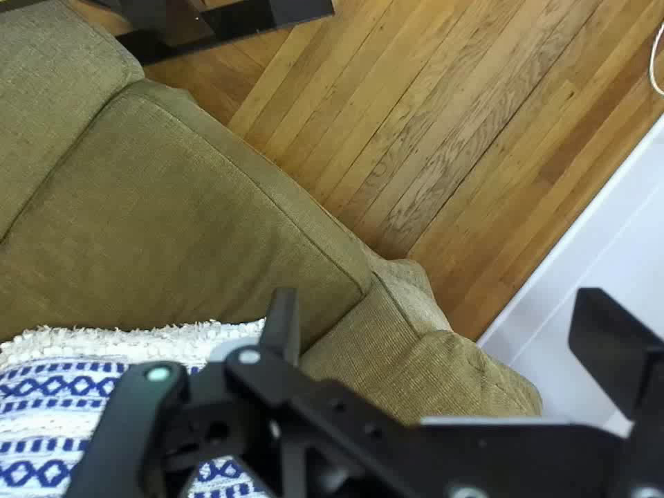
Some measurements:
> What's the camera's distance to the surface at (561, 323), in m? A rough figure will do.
1.28 m
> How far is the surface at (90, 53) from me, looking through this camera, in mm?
811 mm
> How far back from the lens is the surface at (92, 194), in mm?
841 mm
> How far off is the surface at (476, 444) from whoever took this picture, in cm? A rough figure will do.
9 cm
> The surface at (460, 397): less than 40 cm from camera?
no
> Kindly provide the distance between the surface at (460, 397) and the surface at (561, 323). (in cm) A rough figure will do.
72 cm
